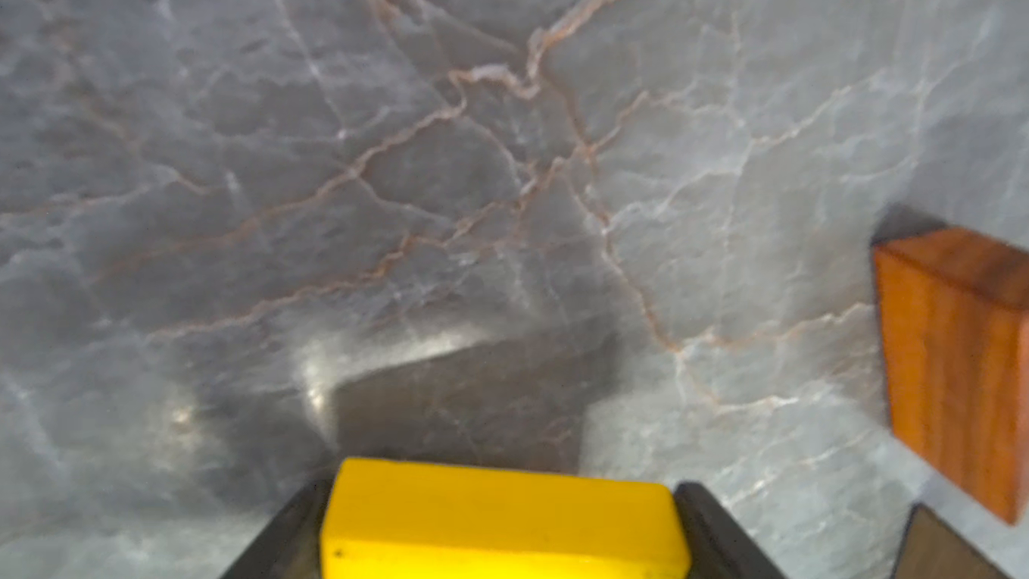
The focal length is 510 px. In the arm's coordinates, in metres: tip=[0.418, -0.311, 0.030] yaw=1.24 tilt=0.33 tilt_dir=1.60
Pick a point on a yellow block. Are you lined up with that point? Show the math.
Yellow block: at (464, 557)
Going straight down, the gripper lands at: (489, 512)
Error right in the picture ~ -0.008 m
Error up in the picture ~ 0.008 m (measured parallel to the ground, though from here the point appears below the landing spot)
Picture right, in the arm's axes = (cos(yaw), sin(yaw)) = (cos(1.24), sin(1.24)) = (0.325, 0.946)
Picture up, in the arm's axes = (-sin(yaw), cos(yaw)) = (-0.946, 0.325)
Move = error right * picture right + error up * picture up = -0.008 * (0.325, 0.946) + 0.008 * (-0.946, 0.325) = (-0.010, -0.005) m
Target = tip + move = (0.418, -0.311) + (-0.010, -0.005) = (0.408, -0.316) m
Distance to move = sqrt((-0.010)**2 + (-0.005)**2) = 0.011 m
Lined up (within 0.02 m)? 0.011 < 0.02, so yes
